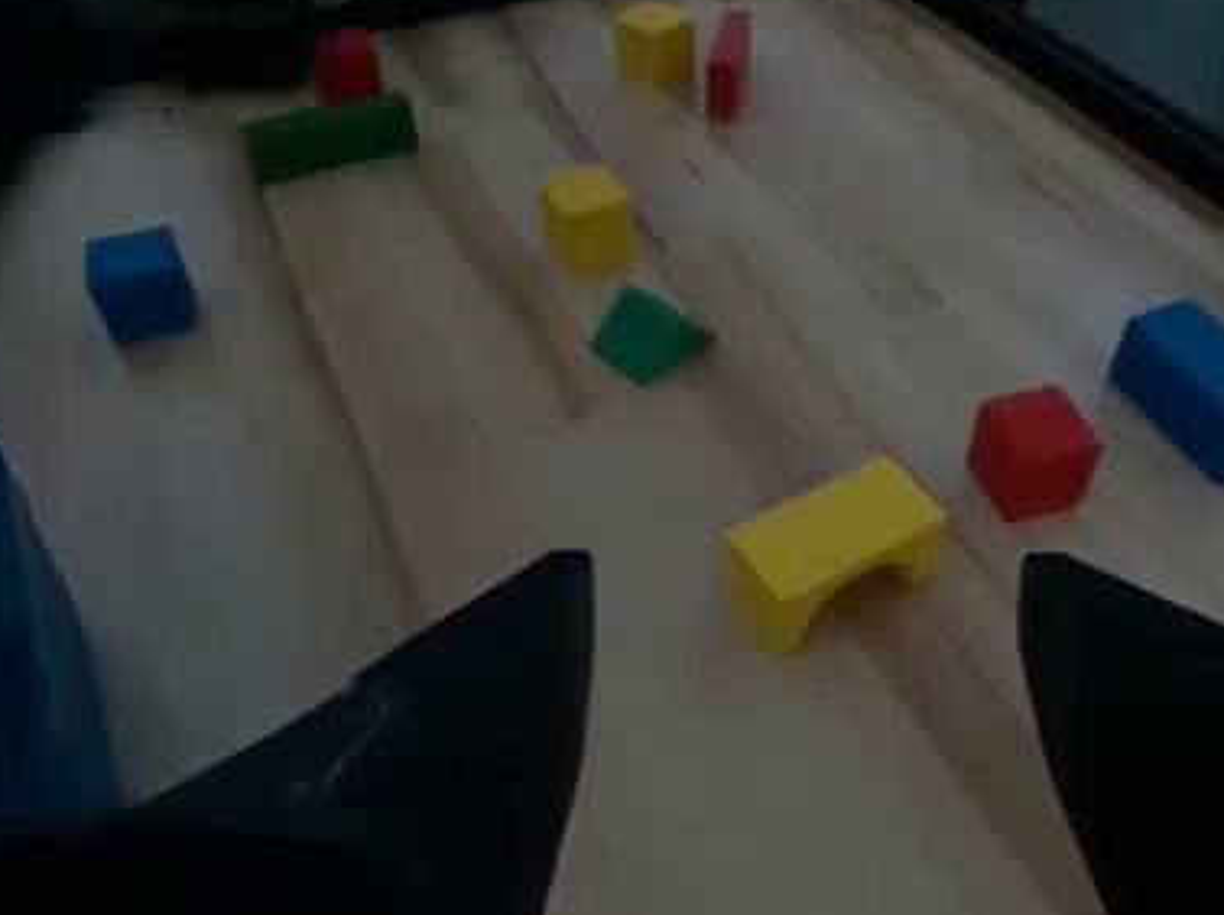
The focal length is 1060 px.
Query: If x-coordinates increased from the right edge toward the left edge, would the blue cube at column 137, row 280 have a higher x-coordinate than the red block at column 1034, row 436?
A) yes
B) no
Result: A) yes
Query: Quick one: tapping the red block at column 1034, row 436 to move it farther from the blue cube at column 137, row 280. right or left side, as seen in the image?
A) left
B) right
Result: A) left
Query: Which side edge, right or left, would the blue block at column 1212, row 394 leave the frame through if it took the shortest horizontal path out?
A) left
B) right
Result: B) right
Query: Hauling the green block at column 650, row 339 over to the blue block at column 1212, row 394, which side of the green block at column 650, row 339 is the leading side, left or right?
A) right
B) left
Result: A) right
